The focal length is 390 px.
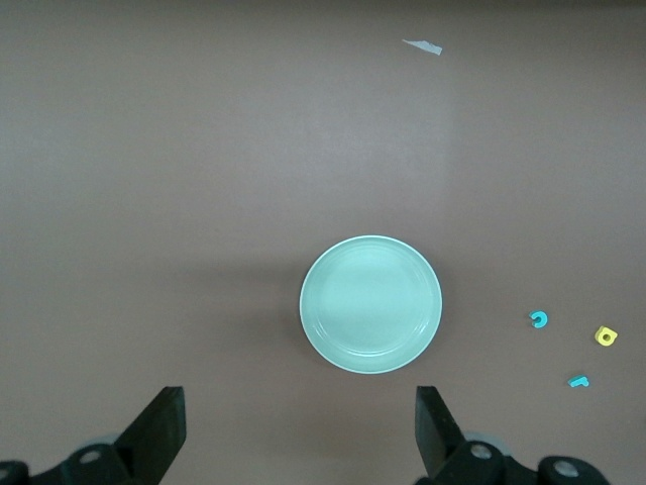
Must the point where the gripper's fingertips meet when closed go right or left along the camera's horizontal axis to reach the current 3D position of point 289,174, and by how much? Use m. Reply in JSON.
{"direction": "left", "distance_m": 0.041}

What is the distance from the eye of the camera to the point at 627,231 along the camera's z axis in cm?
55.1

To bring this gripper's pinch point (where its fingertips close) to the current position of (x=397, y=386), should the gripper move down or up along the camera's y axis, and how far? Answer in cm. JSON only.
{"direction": "down", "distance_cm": 14.6}

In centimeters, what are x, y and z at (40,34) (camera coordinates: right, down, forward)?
(-38.4, -28.5, 52.4)

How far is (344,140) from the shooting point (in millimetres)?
539

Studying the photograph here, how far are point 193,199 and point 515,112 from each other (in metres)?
0.46

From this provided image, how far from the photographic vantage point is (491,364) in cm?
57.7

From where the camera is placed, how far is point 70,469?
99 mm

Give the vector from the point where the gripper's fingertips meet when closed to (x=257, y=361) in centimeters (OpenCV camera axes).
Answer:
(-9.1, 10.7, 41.4)

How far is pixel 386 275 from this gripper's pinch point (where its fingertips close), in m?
0.40

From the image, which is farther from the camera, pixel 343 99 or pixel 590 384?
pixel 590 384

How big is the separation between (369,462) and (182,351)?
0.33m

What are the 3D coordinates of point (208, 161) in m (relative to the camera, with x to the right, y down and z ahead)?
(-0.164, -0.119, 0.543)

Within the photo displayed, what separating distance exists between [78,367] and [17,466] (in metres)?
0.58

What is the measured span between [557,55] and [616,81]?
8.8cm

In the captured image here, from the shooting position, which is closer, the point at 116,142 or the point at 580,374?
the point at 116,142

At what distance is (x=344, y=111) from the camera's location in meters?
0.53

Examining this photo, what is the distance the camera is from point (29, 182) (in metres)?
0.55

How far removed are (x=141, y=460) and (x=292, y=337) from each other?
0.46m

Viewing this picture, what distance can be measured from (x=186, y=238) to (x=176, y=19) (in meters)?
0.30

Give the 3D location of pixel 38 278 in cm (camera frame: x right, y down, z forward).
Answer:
(-41.9, 4.6, 56.6)

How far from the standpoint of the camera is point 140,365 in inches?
22.87

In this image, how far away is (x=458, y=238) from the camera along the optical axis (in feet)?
1.82

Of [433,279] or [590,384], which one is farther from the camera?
[590,384]

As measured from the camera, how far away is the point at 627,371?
0.58 meters
